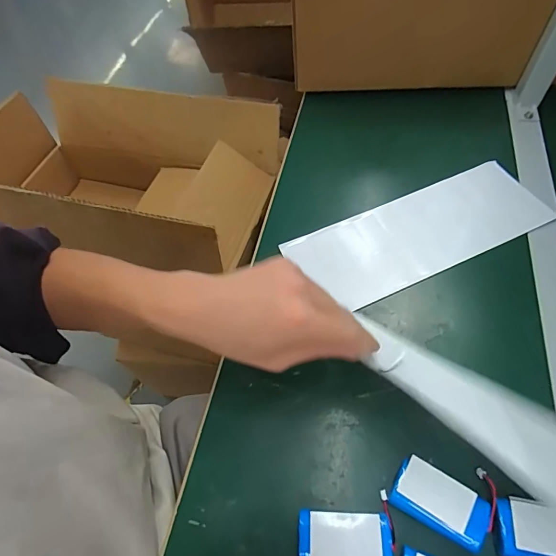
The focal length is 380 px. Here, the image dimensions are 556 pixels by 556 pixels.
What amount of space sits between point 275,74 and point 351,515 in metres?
1.06

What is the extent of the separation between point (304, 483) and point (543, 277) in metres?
0.32

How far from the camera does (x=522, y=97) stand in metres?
0.53

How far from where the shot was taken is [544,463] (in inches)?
11.18

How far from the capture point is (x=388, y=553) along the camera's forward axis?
26.2cm

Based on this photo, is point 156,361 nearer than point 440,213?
No

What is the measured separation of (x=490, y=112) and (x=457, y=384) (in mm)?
415

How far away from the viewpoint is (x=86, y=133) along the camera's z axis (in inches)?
26.29

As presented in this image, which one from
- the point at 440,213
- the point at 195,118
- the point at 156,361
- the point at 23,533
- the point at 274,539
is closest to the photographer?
the point at 23,533

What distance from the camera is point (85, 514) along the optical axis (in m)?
0.31

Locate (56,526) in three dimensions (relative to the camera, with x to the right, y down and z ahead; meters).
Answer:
(-0.160, 0.181, 0.277)

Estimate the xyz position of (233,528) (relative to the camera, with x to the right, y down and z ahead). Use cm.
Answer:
(-3.4, 19.5, 29.4)

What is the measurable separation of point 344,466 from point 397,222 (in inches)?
10.32

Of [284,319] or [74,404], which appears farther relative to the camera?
[74,404]

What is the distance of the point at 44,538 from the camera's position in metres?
0.26

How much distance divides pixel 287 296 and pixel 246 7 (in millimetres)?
1123

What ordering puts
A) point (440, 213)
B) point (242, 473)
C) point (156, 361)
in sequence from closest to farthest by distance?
point (242, 473)
point (440, 213)
point (156, 361)

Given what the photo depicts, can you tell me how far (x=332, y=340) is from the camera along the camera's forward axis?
0.28 metres

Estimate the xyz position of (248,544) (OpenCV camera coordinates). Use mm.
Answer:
(-22, 203, 286)

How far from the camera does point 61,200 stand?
1.550ft

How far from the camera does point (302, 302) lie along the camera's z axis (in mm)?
265

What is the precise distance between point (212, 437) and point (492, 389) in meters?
0.25

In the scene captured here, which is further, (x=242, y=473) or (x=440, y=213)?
(x=440, y=213)
